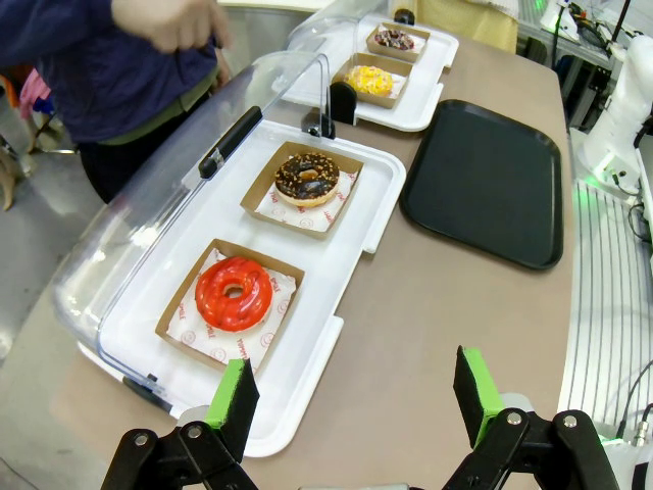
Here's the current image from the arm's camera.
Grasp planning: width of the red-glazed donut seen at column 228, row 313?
9.0 cm
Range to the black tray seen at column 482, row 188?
55.6 cm
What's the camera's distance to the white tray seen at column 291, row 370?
39.6 cm
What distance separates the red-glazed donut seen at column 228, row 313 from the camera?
39.9 cm
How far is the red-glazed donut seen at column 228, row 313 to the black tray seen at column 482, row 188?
42.9 cm
